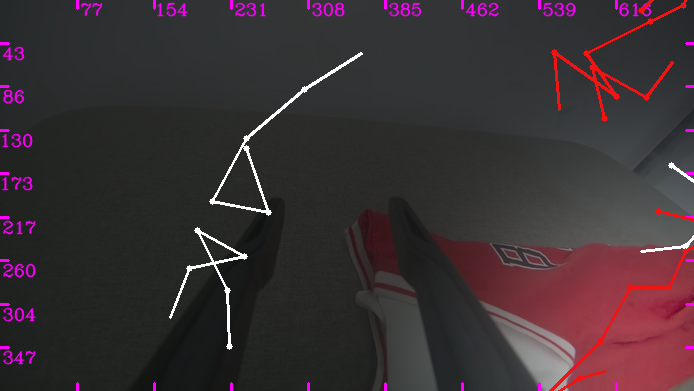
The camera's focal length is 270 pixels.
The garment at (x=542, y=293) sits 23 centimeters from the camera.
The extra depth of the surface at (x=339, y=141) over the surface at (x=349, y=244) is 15 centimeters.
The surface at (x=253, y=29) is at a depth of 50 centimeters.
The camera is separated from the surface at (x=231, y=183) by 29 centimeters.
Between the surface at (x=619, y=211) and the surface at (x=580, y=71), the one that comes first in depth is the surface at (x=619, y=211).
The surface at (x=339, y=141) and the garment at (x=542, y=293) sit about 30 centimeters from each other.
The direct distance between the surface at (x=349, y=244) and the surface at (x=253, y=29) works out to 47 centimeters.
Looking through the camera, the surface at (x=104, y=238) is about 22 centimeters away.
